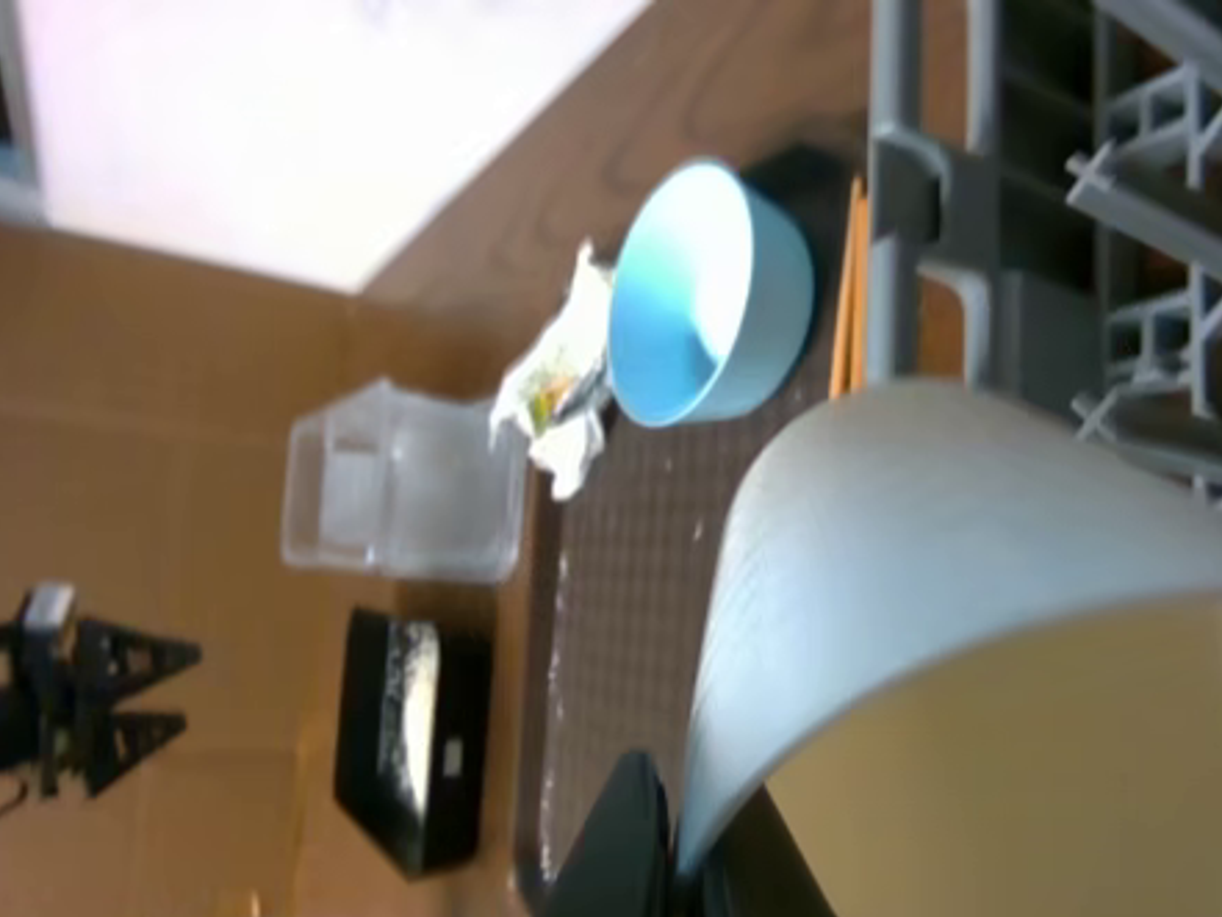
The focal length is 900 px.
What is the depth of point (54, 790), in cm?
60.1
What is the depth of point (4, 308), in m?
1.00
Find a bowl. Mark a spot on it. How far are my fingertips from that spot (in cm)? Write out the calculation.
Where the fingertips would meet: at (663, 824), depth ~ 9.5 cm
Bowl: at (713, 278), depth ~ 45.0 cm
Forward = object depth - fingertip depth = 45.0 - 9.5 = 35.5 cm
Right of the fingertips ~ 2.4 cm
Down from the fingertips ~ -14.3 cm
Distance = sqrt(forward**2 + right**2 + down**2) = sqrt(35.5**2 + 2.4**2 + (-14.3)**2) = 38.3 cm
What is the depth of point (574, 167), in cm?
64.4
